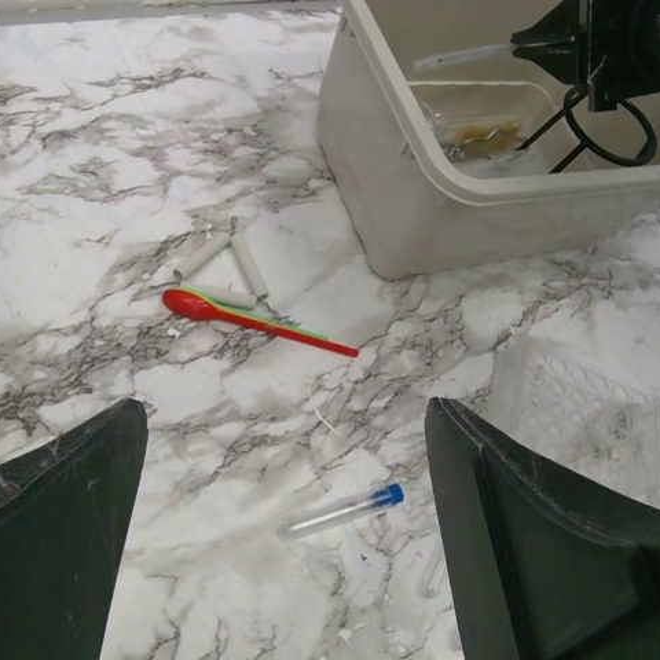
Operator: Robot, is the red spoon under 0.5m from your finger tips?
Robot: Yes
